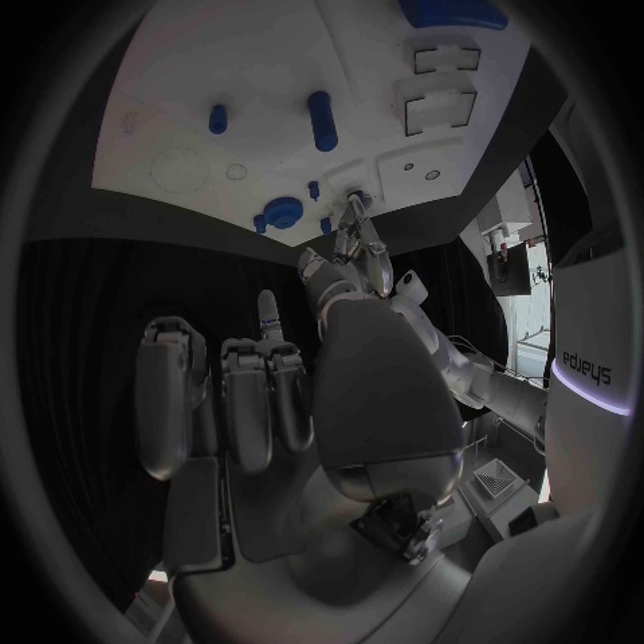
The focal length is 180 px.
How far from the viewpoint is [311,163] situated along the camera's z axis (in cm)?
17.7

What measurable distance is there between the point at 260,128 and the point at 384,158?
0.478 feet

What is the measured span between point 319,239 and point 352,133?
0.282 m

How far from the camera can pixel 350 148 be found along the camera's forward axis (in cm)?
16.2

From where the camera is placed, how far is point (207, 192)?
0.567ft

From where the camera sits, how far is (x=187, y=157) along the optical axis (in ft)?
0.381

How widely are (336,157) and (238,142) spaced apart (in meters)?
0.111

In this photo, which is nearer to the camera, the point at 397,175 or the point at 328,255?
the point at 397,175

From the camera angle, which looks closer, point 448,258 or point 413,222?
point 413,222

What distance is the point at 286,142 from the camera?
12.8 cm

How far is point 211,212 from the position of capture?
0.697 feet

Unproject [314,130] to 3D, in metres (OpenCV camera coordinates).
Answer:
(-0.002, -0.104, 0.097)

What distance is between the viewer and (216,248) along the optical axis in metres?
0.330

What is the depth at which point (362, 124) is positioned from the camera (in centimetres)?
13.1

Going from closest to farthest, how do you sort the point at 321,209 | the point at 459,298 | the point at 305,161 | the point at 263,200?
the point at 305,161 < the point at 263,200 < the point at 321,209 < the point at 459,298

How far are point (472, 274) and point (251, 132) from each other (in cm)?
162.0

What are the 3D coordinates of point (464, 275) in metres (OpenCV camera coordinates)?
(1.146, -0.283, 1.113)

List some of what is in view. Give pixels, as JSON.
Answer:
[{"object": "board", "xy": [188, 95]}]
